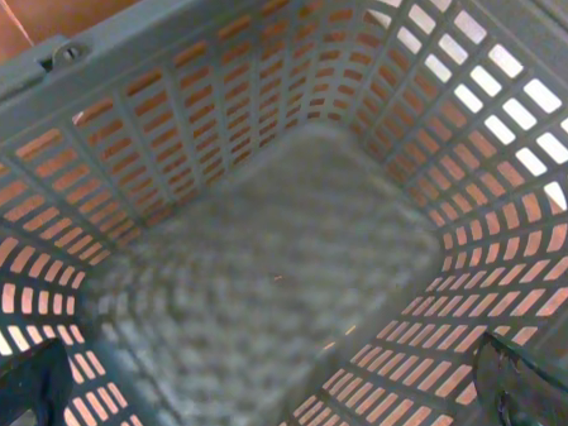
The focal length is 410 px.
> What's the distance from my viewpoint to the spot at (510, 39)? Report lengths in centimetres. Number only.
27.7
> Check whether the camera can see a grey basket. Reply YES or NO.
YES
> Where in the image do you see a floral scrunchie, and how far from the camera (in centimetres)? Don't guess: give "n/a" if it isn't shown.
n/a
